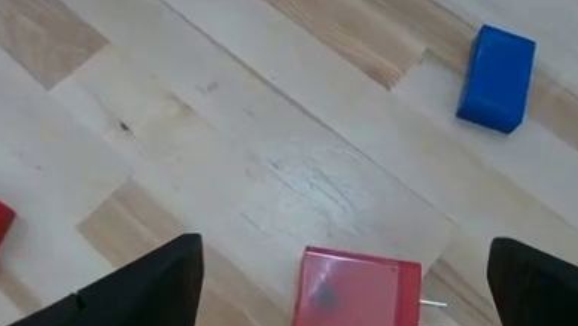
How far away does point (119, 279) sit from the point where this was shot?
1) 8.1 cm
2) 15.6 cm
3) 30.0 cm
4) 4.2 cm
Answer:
1
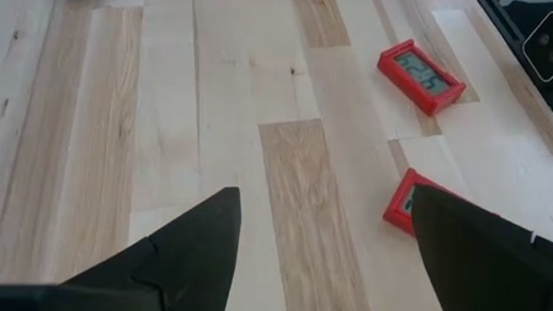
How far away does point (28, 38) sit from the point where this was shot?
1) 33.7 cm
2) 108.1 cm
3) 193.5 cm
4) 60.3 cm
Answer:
1
